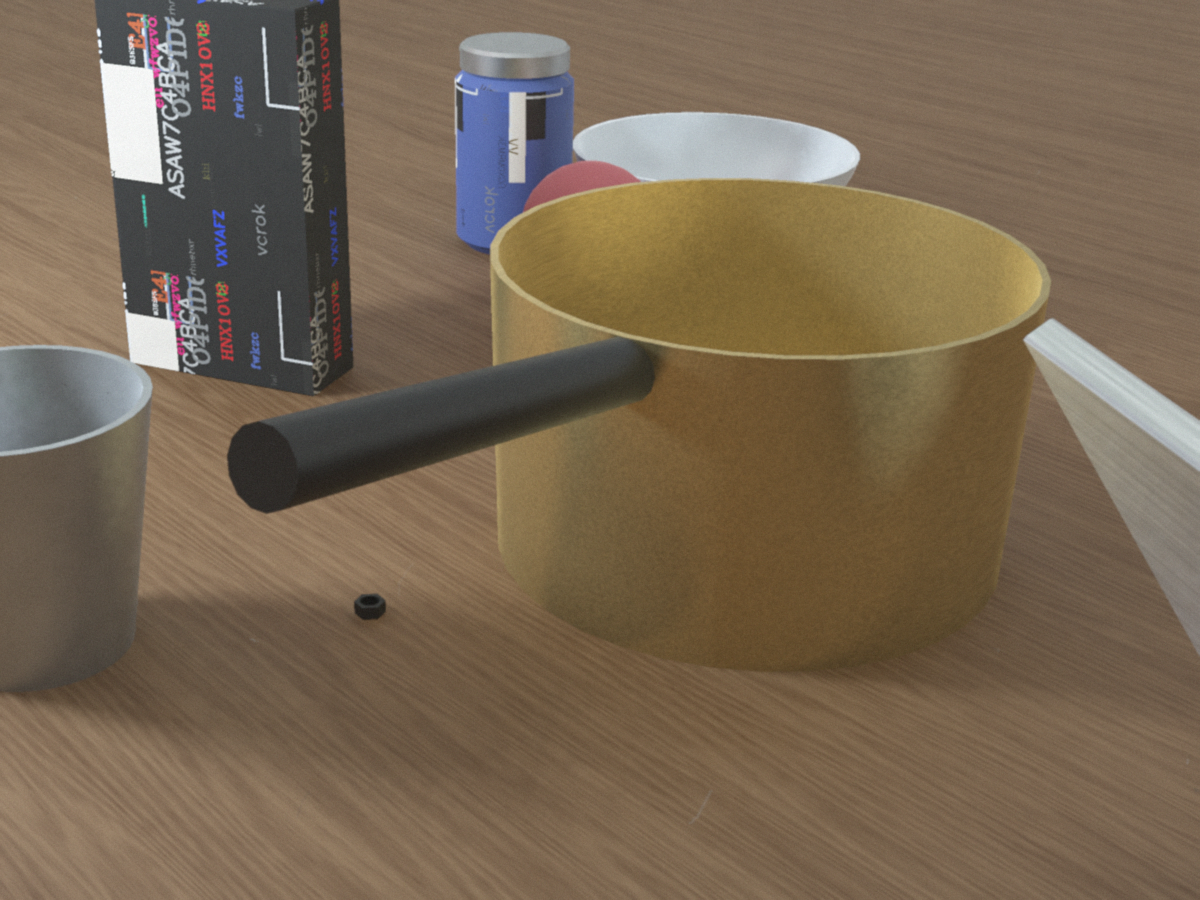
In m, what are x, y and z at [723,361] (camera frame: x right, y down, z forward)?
(0.038, -0.027, 0.513)

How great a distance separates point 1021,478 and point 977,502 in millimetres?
146

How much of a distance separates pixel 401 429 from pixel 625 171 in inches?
18.45

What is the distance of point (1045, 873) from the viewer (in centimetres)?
47.1

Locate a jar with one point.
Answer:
(508, 127)

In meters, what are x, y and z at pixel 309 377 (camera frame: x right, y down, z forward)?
(-0.132, -0.033, 0.756)

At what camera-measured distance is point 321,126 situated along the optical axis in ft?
2.372

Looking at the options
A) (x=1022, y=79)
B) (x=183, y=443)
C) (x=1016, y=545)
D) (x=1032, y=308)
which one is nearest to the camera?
(x=1032, y=308)

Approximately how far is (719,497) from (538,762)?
0.102 meters

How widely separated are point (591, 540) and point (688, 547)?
0.121 ft

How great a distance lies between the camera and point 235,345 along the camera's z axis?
0.764 m

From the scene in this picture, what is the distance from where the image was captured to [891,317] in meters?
0.688

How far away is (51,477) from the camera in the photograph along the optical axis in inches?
19.69

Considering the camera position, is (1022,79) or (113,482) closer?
(113,482)

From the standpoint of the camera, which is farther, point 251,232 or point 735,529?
point 251,232

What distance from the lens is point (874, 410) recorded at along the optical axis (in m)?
0.522

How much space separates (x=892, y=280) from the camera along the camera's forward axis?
683 millimetres

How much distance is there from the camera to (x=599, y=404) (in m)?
0.498
